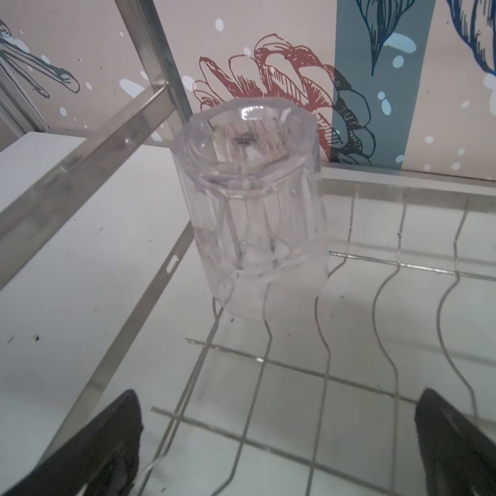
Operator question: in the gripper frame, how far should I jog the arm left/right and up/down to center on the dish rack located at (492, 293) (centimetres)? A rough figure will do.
right by 17, down by 4

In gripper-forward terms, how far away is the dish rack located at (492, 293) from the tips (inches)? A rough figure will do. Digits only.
4

